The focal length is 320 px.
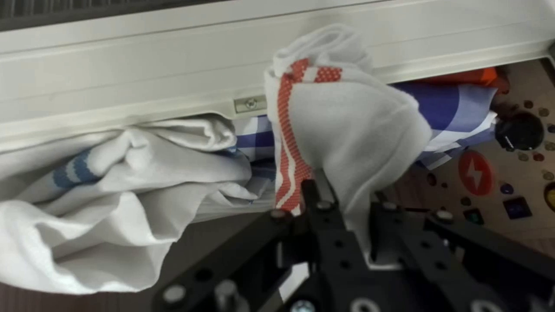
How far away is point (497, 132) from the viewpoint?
23.5cm

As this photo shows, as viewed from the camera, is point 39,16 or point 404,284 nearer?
point 404,284

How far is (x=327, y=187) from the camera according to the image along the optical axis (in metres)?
0.15

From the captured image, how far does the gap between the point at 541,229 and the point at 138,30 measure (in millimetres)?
305

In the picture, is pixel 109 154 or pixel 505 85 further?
pixel 505 85

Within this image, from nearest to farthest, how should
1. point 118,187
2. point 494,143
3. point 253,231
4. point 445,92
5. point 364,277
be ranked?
point 364,277 < point 253,231 < point 118,187 < point 445,92 < point 494,143

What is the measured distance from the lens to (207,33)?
184 mm

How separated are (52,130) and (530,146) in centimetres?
30.3

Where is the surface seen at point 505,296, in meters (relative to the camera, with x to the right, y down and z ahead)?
(0.072, 0.045, 0.102)

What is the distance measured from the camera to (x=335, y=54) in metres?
0.16

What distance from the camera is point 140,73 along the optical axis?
0.17 meters

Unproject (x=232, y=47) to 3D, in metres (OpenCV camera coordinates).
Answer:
(-0.027, -0.063, 0.182)

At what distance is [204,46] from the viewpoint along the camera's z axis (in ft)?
0.59

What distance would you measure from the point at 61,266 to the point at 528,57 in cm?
29.4

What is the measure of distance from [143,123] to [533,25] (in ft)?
0.79

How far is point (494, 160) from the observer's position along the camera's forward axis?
0.859ft

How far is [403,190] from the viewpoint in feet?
1.25

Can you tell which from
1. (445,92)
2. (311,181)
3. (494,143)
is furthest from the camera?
(494,143)

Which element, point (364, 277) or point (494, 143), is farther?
point (494, 143)

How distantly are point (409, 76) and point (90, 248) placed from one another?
0.22 metres

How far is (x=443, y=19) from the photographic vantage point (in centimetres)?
19.1

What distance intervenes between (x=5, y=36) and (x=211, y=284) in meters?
0.19

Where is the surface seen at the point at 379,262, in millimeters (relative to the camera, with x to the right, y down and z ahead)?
(39, 41, 123)
